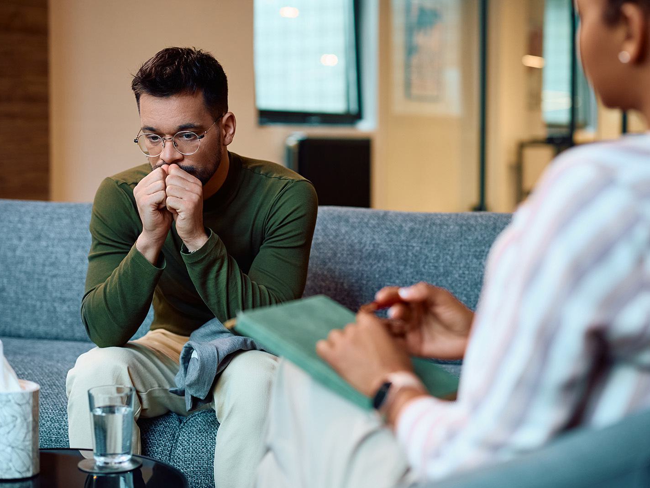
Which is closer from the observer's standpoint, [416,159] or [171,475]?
[171,475]

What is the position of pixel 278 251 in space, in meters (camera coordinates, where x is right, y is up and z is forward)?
(-0.10, -0.02, 1.74)

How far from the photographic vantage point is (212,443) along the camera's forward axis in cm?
161

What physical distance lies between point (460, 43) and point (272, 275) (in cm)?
578

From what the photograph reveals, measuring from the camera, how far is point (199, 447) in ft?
5.30

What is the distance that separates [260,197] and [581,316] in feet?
4.03

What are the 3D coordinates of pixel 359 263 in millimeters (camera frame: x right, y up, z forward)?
(92, -53, 2122)

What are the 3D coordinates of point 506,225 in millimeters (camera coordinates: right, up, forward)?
(478, 47, 2083)

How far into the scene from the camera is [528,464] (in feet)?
2.02

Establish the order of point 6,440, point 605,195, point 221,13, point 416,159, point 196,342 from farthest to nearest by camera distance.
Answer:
1. point 416,159
2. point 221,13
3. point 196,342
4. point 6,440
5. point 605,195

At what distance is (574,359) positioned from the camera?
625 millimetres

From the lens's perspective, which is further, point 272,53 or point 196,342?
point 272,53

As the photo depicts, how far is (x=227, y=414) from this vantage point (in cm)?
148

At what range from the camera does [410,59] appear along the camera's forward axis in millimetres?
6434

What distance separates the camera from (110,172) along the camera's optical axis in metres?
3.86

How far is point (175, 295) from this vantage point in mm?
1845

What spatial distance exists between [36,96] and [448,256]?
7.45 ft

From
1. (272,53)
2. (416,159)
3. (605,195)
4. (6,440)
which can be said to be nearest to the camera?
(605,195)

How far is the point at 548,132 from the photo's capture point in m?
7.00

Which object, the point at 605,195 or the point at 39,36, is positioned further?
the point at 39,36

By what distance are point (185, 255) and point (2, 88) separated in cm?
221

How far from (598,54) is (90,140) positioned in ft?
11.0

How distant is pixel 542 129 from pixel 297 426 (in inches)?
258
